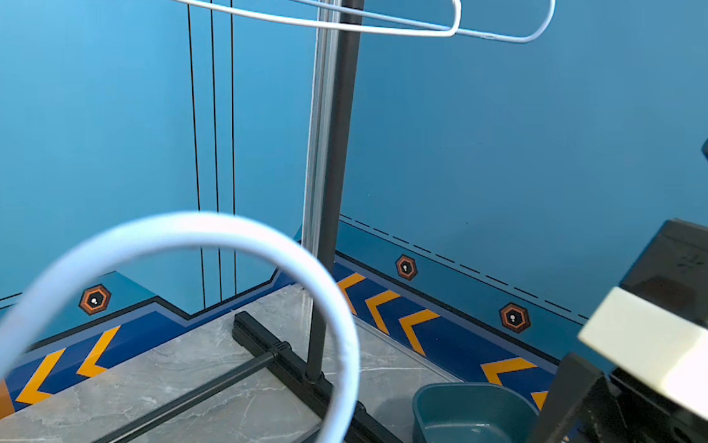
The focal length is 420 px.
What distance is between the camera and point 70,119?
0.489m

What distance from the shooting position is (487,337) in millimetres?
727

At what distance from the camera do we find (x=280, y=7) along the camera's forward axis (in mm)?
704

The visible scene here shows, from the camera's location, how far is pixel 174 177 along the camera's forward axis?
626 mm

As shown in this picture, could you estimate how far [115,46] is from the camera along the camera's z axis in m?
0.512

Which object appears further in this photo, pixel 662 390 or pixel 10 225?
pixel 10 225

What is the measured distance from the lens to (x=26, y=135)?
454 mm

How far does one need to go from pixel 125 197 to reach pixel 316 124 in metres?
0.386

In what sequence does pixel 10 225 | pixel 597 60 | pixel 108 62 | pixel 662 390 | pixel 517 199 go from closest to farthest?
pixel 662 390
pixel 10 225
pixel 108 62
pixel 597 60
pixel 517 199

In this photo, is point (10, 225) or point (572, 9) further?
point (572, 9)

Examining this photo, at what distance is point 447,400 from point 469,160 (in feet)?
1.109

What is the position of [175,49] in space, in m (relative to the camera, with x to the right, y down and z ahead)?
(-0.250, -0.219, 0.578)

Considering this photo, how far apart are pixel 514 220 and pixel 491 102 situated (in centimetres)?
16.3

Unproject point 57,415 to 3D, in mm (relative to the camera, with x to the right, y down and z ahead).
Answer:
(-406, 248, 498)

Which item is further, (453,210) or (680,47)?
(453,210)

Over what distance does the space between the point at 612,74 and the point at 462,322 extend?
0.389 m

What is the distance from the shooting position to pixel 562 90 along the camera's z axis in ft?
1.970

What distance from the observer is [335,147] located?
479 millimetres

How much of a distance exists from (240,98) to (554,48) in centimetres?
44.1

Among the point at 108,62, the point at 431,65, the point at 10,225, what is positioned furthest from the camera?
the point at 431,65

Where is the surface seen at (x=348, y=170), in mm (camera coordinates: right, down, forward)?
(-18, -88, 843)

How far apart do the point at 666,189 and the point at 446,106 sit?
294mm

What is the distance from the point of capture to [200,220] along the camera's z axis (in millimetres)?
59
